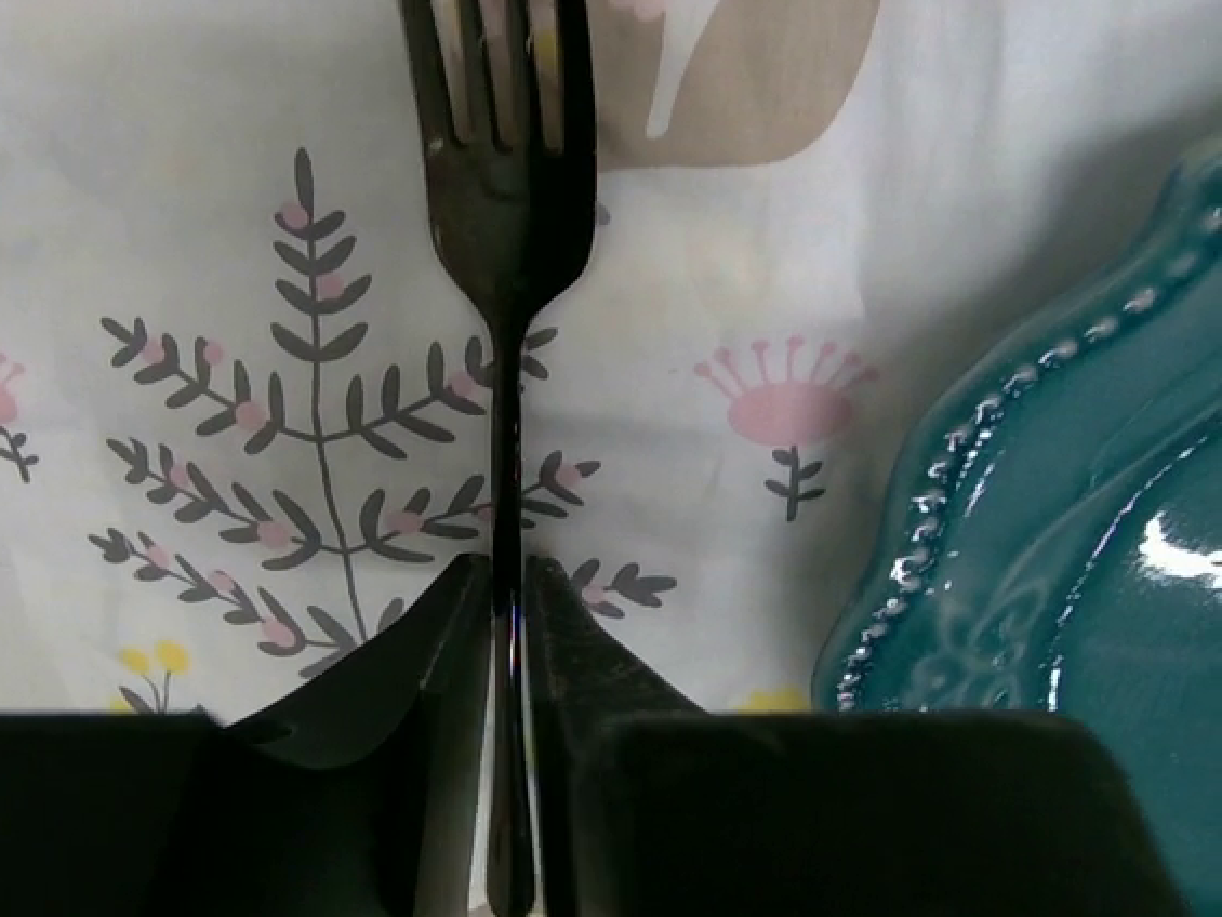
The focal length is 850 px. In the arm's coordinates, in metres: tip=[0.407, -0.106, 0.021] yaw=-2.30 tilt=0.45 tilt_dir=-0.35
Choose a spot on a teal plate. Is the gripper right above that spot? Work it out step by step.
Teal plate: at (1045, 565)
Going straight down, the gripper lands at: (502, 571)
Gap right in the picture ~ 0.080 m
Gap up in the picture ~ 0.018 m
Picture right, in the arm's axes = (cos(yaw), sin(yaw)) = (cos(-2.30), sin(-2.30)) = (-0.666, -0.746)
Picture up, in the arm's axes = (-sin(yaw), cos(yaw)) = (0.746, -0.666)
Move = gap right * picture right + gap up * picture up = 0.080 * (-0.666, -0.746) + 0.018 * (0.746, -0.666) = (-0.040, -0.072) m
Target = tip + move = (0.407, -0.106) + (-0.040, -0.072) = (0.367, -0.178) m
Distance to move = sqrt((-0.040)**2 + (-0.072)**2) = 0.082 m
Lined up (within 0.02 m)? 0.082 >= 0.02, so no
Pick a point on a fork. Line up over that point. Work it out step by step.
Fork: at (513, 197)
Going straight down, the gripper lands at: (502, 571)
Gap right in the picture ~ 0.004 m
Gap up in the picture ~ 0.064 m
Picture right, in the arm's axes = (cos(yaw), sin(yaw)) = (cos(-2.30), sin(-2.30)) = (-0.666, -0.746)
Picture up, in the arm's axes = (-sin(yaw), cos(yaw)) = (0.746, -0.666)
Move = gap right * picture right + gap up * picture up = 0.004 * (-0.666, -0.746) + 0.064 * (0.746, -0.666) = (0.045, -0.046) m
Target = tip + move = (0.407, -0.106) + (0.045, -0.046) = (0.452, -0.152) m
Distance to move = sqrt(0.045**2 + (-0.046)**2) = 0.064 m
Lined up before moving (within 0.02 m)? 0.064 >= 0.02, so no
